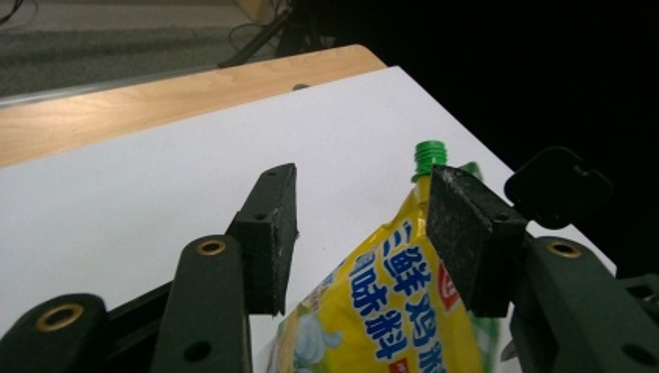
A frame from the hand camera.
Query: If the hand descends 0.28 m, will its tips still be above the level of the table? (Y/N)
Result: N
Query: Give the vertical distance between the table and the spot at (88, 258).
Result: Roughly 0.000 m
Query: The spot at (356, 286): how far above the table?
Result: Roughly 0.117 m
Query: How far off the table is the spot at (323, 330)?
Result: Roughly 0.090 m
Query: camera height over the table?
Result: Roughly 0.269 m
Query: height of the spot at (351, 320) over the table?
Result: Roughly 0.107 m
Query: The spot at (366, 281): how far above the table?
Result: Roughly 0.123 m
